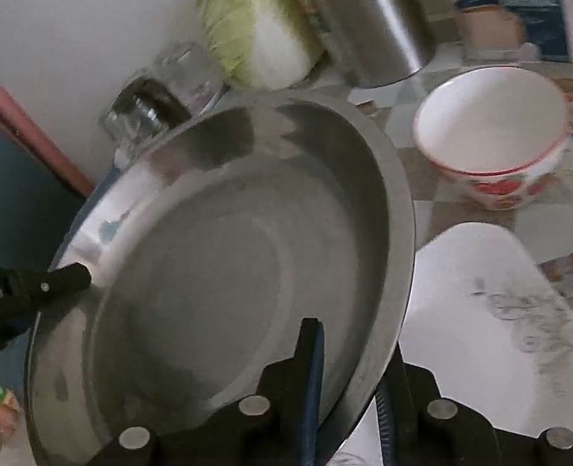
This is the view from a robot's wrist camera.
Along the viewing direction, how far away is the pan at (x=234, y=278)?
18.5 centimetres
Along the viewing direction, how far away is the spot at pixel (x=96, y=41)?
79.7 centimetres
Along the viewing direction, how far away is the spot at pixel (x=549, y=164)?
20.5 centimetres
